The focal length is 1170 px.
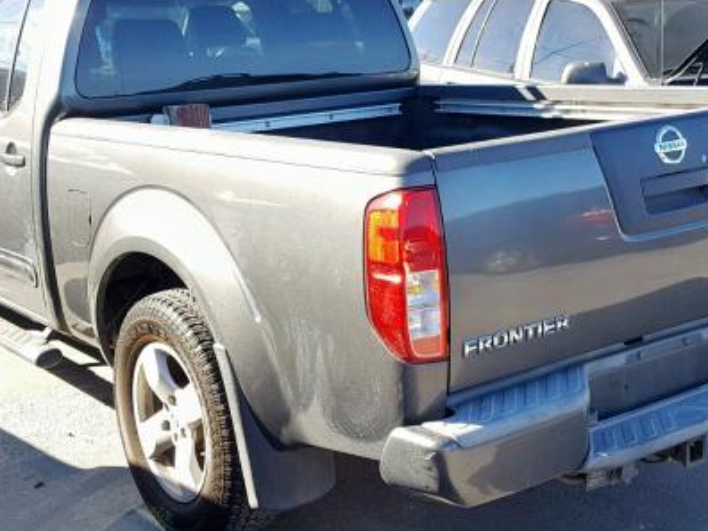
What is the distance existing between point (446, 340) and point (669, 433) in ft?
2.65

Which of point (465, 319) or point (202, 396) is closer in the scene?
point (465, 319)

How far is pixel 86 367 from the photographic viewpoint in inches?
232

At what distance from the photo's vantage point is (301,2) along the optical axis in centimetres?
512

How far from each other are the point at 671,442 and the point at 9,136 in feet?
9.40

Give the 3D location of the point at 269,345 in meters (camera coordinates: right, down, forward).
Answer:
(-0.24, 0.23, 3.36)

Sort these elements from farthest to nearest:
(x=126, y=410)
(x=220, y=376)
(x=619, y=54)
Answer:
(x=619, y=54), (x=126, y=410), (x=220, y=376)

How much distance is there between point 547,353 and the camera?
325 centimetres

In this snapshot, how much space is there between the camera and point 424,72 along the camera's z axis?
27.5 ft

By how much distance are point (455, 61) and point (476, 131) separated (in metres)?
2.99

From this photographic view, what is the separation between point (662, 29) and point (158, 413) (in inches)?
165

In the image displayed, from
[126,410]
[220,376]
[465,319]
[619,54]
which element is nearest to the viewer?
[465,319]

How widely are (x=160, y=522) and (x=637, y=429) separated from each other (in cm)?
171

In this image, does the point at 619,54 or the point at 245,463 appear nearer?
the point at 245,463

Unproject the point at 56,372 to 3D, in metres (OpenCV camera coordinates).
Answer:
(-1.49, 0.54, 5.87)

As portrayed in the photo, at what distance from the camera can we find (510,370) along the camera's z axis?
3.19 m

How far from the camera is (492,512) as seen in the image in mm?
4238

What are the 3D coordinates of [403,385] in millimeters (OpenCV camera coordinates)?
(127, 310, 3020)

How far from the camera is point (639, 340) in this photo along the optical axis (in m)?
3.50

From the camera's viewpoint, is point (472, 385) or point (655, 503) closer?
point (472, 385)

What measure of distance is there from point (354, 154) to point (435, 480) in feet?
2.84

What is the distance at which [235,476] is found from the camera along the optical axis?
365 centimetres

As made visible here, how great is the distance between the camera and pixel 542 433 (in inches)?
121
